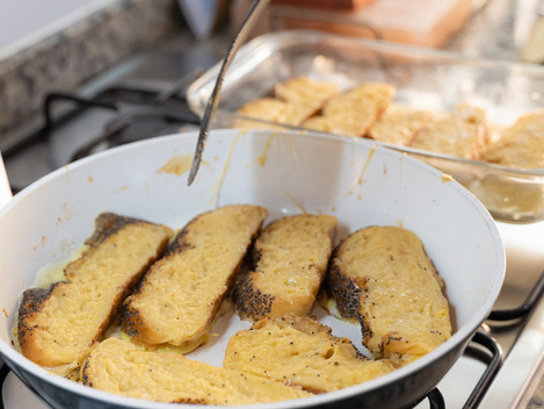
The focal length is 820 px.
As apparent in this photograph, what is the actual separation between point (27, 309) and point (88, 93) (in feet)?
1.87

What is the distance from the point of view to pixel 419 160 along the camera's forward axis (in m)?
0.73

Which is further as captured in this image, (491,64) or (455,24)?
(455,24)

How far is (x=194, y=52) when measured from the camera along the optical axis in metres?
1.27

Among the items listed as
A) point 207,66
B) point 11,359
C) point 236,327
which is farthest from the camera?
point 207,66

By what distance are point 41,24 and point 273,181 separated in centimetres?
46

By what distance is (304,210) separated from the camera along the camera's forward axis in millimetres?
797

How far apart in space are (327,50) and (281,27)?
0.53 ft

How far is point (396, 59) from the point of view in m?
1.03

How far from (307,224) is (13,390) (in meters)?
0.29

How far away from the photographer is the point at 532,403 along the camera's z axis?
2.15ft

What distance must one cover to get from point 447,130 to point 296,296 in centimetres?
33

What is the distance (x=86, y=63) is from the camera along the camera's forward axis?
1.14 m

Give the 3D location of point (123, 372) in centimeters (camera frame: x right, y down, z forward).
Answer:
(-10, 11, 55)

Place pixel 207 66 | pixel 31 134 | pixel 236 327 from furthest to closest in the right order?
pixel 207 66 > pixel 31 134 > pixel 236 327

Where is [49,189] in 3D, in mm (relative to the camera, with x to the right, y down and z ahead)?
(-192, -12, 693)

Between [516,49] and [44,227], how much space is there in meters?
0.87

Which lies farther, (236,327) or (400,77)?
(400,77)

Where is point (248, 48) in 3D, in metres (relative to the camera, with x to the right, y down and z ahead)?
(-0.03, -0.20, 1.04)

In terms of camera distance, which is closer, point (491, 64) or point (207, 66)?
point (491, 64)

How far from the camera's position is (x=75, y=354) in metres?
0.60

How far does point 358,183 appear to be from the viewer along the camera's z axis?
0.77 metres

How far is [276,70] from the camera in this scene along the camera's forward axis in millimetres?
1058
